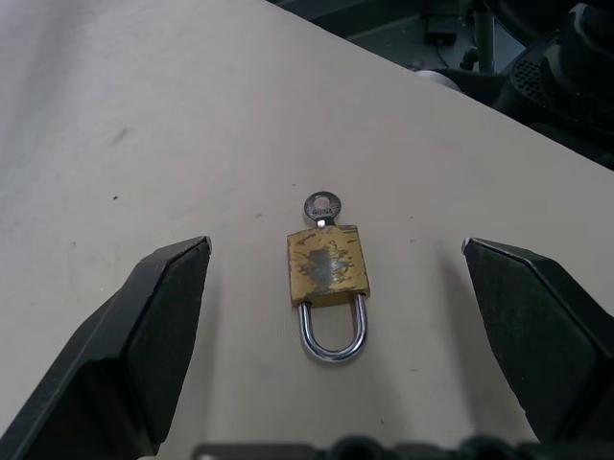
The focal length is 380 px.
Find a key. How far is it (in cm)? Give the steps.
Pixel: (322, 205)
Edges: (304, 209), (340, 209)
Apparent span = 340 − 304 = 36 px
Real span ≈ 1.2 cm
Distance from the camera = focal length × real span / apparent span = 380 × 1.2 / 36 = 12.7 cm
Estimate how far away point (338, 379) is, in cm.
9.9
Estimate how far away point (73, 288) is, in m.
0.124
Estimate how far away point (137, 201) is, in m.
0.142
